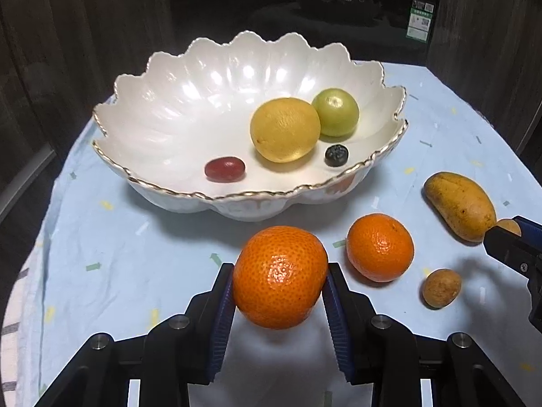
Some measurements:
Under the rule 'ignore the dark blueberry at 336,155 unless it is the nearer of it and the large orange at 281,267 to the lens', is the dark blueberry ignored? Yes
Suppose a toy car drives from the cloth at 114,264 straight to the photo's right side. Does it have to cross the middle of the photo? Yes
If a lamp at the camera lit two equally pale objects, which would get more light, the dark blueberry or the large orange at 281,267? The large orange
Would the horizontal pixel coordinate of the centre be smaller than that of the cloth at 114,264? No
